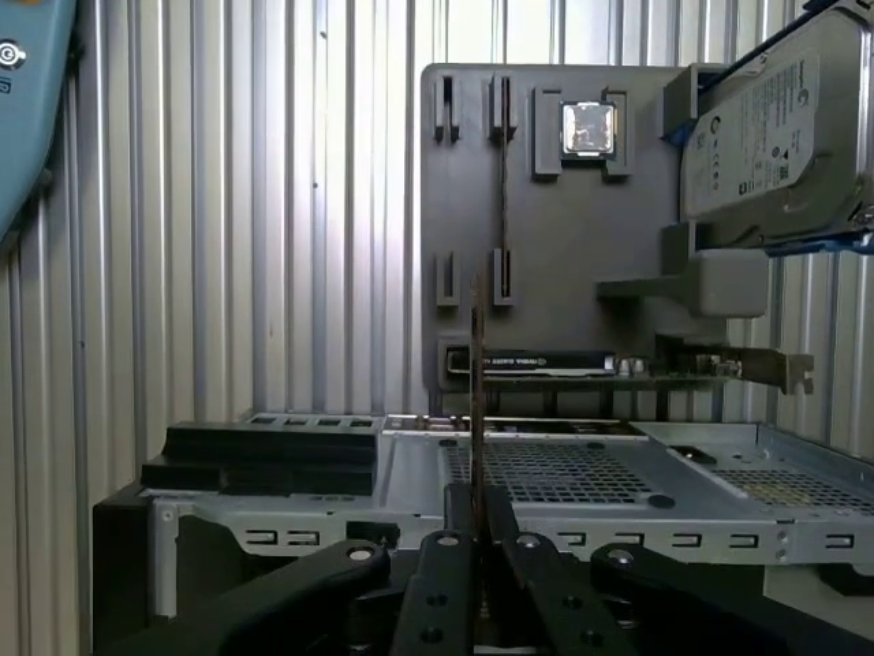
A list of the two items meant to run from left to right was accidentally written right to left. Which item heads that mistaken list, the hard drive or the square processor?
Answer:
The hard drive.
Would the hard drive be cut away before the middle if you cropped the photo bit by bit from its left side?
Answer:
No.
If this photo were printed as a transparency, would the square processor appear on the left or right when viewed face-down?
Answer:
Left.
